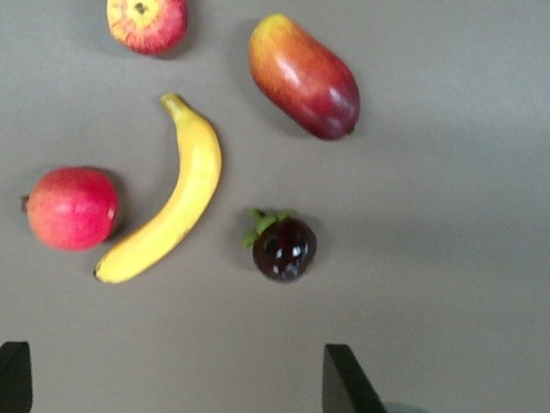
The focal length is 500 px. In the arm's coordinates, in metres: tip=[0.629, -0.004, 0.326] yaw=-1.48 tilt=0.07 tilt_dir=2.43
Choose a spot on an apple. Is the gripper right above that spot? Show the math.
Apple: pixel (146, 12)
Going straight down, the gripper lands at: (215, 200)
Error right in the picture ≈ -0.050 m
Error up in the picture ≈ 0.166 m
Picture right, in the arm's axes = (cos(yaw), sin(yaw)) = (cos(-1.48), sin(-1.48)) = (0.091, -0.996)
Picture up, in the arm's axes = (-sin(yaw), cos(yaw)) = (0.996, 0.091)
Move = error right * picture right + error up * picture up = -0.050 * (0.091, -0.996) + 0.166 * (0.996, 0.091) = (0.161, 0.065) m
Target = tip + move = (0.629, -0.004) + (0.161, 0.065) = (0.790, 0.061) m
Distance to move = sqrt(0.161^2 + 0.065^2) = 0.174 m
Lined up (within 0.02 m)? 0.174 >= 0.02, so no
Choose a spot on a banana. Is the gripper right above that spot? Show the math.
Banana: pixel (177, 195)
Going straight down, the gripper lands at: (215, 200)
Error right in the picture ≈ -0.032 m
Error up in the picture ≈ 0.010 m
Picture right, in the arm's axes = (cos(yaw), sin(yaw)) = (cos(-1.48), sin(-1.48)) = (0.091, -0.996)
Picture up, in the arm's axes = (-sin(yaw), cos(yaw)) = (0.996, 0.091)
Move = error right * picture right + error up * picture up = -0.032 * (0.091, -0.996) + 0.010 * (0.996, 0.091) = (0.007, 0.033) m
Target = tip + move = (0.629, -0.004) + (0.007, 0.033) = (0.636, 0.029) m
Distance to move = sqrt(0.007^2 + 0.033^2) = 0.034 m
Lined up (within 0.02 m)? 0.034 >= 0.02, so no
